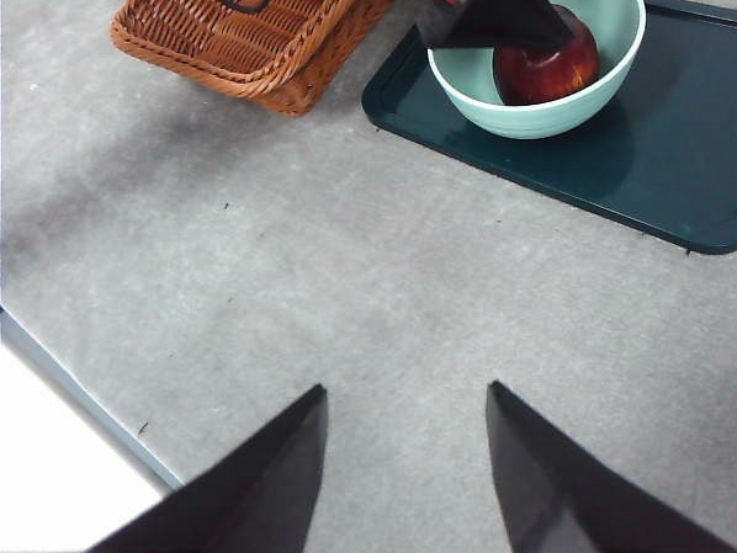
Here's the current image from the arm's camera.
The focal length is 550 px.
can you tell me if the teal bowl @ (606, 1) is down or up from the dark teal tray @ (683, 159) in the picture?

up

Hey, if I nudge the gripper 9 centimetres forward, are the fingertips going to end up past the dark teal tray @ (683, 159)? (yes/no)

no

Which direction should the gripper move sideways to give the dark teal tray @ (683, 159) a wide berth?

left

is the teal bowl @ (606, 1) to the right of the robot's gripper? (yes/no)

yes

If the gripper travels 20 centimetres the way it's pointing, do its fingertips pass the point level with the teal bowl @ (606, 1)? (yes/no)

no

